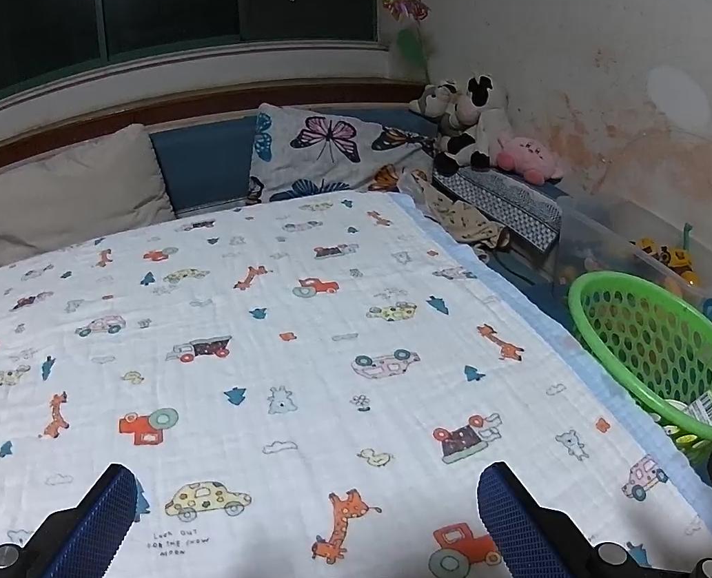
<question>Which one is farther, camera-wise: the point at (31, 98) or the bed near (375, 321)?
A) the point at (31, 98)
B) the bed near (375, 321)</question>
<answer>A) the point at (31, 98)</answer>
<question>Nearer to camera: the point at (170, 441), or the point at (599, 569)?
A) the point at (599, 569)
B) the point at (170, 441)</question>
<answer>A) the point at (599, 569)</answer>
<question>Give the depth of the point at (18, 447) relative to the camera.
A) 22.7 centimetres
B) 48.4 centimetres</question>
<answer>A) 22.7 centimetres</answer>
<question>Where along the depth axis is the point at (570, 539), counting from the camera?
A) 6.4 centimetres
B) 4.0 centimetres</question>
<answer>A) 6.4 centimetres</answer>
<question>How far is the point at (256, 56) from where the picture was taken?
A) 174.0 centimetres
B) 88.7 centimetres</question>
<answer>A) 174.0 centimetres</answer>
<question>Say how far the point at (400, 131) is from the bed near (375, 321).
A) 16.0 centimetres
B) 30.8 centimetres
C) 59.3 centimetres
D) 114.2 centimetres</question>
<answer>D) 114.2 centimetres</answer>
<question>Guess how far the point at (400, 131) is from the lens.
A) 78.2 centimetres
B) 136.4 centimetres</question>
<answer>B) 136.4 centimetres</answer>
